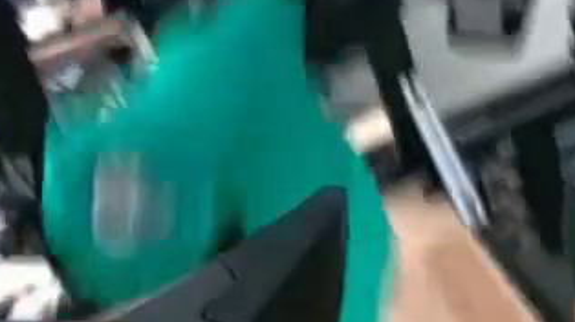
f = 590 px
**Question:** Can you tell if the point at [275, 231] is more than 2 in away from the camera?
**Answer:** yep

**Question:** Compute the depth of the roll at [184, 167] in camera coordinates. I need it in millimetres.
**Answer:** 119 mm

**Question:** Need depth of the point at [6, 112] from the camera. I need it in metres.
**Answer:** 0.536 m

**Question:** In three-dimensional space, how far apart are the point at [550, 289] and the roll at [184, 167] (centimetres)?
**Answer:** 40.1 cm

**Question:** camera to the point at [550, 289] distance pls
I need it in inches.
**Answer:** 17.3 in

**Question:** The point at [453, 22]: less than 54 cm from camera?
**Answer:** yep

